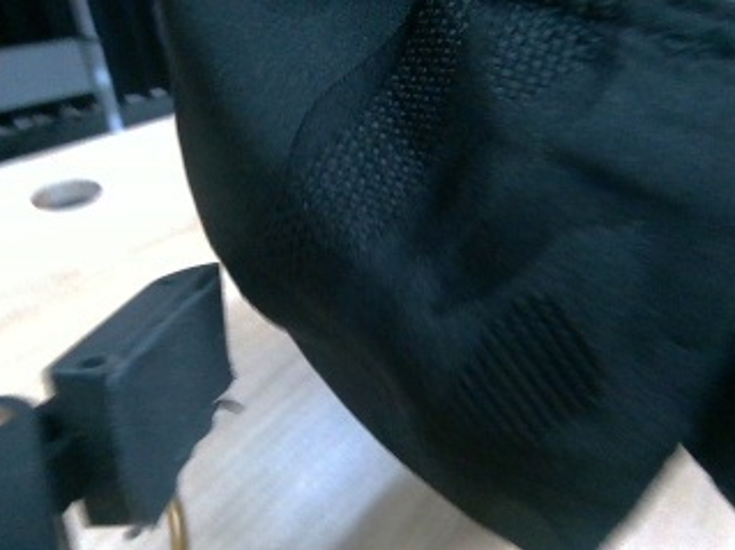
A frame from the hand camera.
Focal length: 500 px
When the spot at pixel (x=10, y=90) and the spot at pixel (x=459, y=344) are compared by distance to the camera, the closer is the spot at pixel (x=459, y=344).
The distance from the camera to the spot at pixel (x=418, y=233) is 8.3 cm.
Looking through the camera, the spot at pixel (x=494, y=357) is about 7.9 cm away.
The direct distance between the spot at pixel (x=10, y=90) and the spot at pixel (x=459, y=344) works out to 180.7 cm.
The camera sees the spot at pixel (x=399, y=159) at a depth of 8.4 cm.
